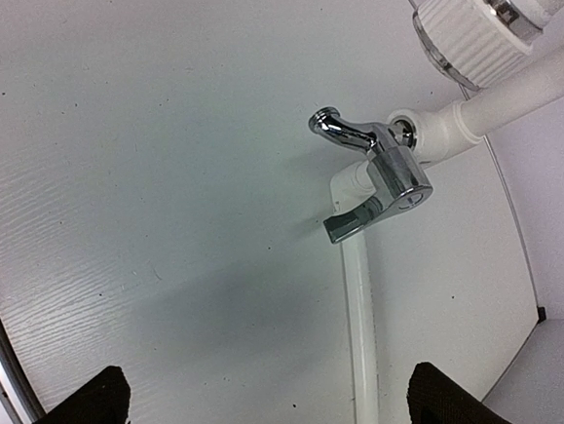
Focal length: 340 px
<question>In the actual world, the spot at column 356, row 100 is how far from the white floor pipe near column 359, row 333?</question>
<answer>roughly 270 millimetres</answer>
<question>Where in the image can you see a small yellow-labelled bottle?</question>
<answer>I can't tell, because I don't see any small yellow-labelled bottle.</answer>
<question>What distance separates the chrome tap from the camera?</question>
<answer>roughly 188 millimetres</answer>
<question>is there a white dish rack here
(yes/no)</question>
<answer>no</answer>
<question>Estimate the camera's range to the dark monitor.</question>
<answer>I don't see any dark monitor in this image.</answer>
